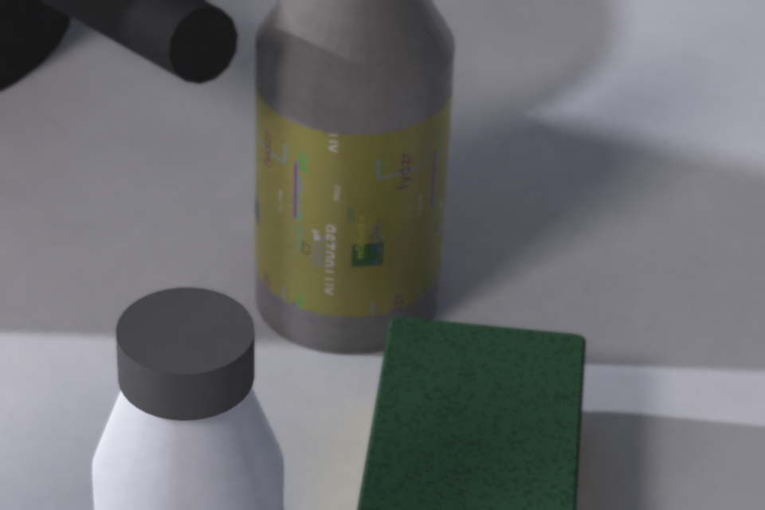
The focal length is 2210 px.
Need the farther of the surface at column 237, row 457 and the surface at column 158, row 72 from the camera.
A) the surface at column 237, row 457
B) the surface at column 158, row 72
B
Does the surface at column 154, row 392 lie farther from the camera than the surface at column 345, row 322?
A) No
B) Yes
A
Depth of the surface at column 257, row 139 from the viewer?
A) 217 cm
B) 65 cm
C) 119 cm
B
